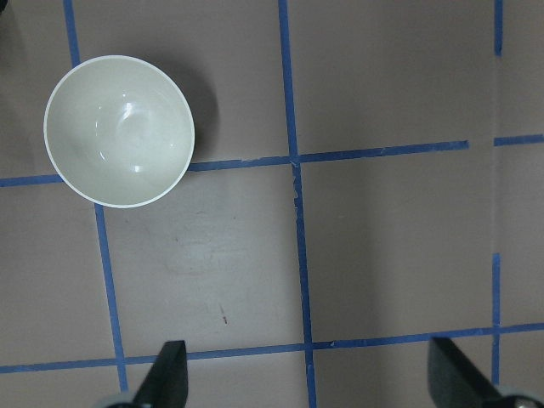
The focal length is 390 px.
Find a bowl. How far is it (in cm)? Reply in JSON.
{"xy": [120, 127], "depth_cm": 46.1}
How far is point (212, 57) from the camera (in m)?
0.45
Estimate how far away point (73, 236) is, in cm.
48.1
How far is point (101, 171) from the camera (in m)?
0.45
